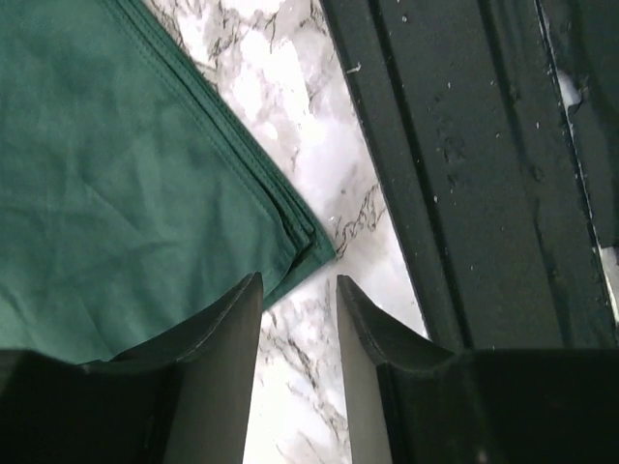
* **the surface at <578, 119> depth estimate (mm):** 154
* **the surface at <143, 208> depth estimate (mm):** 211
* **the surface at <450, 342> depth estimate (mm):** 185
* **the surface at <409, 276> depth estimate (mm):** 185
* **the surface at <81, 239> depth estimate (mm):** 226
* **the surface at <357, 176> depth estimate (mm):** 183
